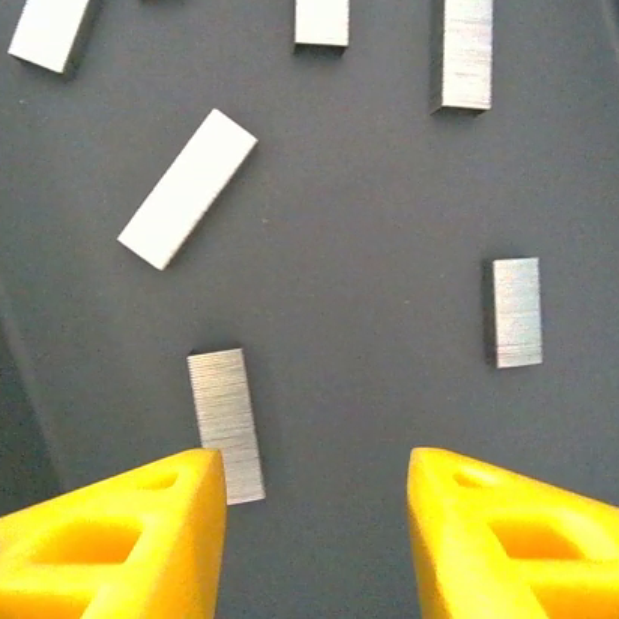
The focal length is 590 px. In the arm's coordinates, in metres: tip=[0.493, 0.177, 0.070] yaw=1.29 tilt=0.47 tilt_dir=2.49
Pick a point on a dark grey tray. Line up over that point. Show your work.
Dark grey tray: at (24, 344)
Going straight down, the gripper lands at: (277, 401)
Gap right in the picture ≈ -0.057 m
Gap up in the picture ≈ 0.015 m
Picture right, in the arm's axes = (cos(yaw), sin(yaw)) = (cos(1.29), sin(1.29)) = (0.277, 0.961)
Picture up, in the arm's axes = (-sin(yaw), cos(yaw)) = (-0.961, 0.277)
Move = gap right · picture right + gap up · picture up = -0.057 · (0.277, 0.961) + 0.015 · (-0.961, 0.277) = (-0.030, -0.051) m
Goal = tip + move = (0.493, 0.177) + (-0.030, -0.051) = (0.463, 0.126) m
Distance to move = √((-0.030)² + (-0.051)²) = 0.059 m
Lined up before moving (within 0.02 m)? 0.059 ≥ 0.02, so no
